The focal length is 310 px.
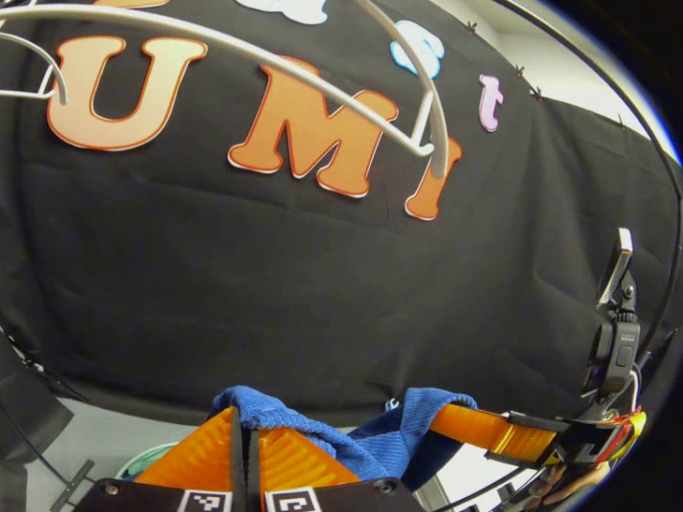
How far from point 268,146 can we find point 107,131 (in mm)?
337

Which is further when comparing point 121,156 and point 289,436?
point 121,156

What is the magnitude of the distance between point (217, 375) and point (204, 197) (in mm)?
583

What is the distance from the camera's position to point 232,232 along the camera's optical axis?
0.603m

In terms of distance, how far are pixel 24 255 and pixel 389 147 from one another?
3.096 feet

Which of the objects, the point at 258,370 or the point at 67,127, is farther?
the point at 258,370

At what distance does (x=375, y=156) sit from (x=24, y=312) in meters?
1.028

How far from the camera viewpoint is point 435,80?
2.061 feet

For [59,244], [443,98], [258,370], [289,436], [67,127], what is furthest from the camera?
[258,370]

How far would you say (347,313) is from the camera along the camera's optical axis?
31.84 inches

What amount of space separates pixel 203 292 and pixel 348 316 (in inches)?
15.61

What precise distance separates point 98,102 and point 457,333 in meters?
1.309

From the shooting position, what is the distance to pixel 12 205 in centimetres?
35.9

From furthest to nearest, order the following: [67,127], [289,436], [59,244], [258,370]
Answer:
[258,370] → [59,244] → [67,127] → [289,436]

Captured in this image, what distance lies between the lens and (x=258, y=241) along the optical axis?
24.89 inches

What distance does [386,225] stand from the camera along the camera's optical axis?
0.740 metres

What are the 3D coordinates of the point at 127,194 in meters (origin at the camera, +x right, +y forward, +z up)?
(-0.419, 0.480, 0.154)

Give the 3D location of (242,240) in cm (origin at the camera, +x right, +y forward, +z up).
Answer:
(-21.2, 61.7, 4.0)

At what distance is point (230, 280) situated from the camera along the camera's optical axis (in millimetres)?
643

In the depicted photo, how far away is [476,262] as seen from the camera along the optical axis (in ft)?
2.995

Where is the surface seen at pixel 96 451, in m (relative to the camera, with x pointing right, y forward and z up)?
(-0.694, 0.492, -0.711)

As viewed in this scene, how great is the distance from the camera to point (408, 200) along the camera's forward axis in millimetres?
734

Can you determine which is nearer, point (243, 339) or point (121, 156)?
point (121, 156)
